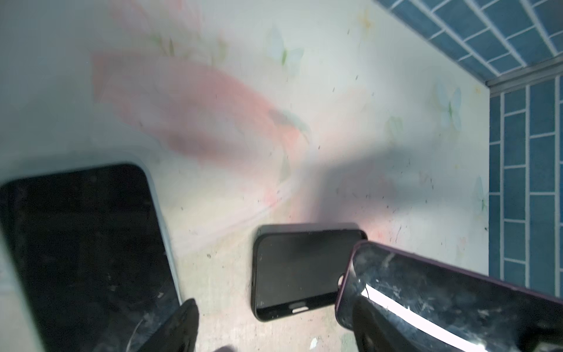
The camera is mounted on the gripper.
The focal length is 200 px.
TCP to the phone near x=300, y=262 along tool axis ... 9 cm
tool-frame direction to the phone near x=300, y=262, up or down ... Down
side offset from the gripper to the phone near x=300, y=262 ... Right: 3 cm
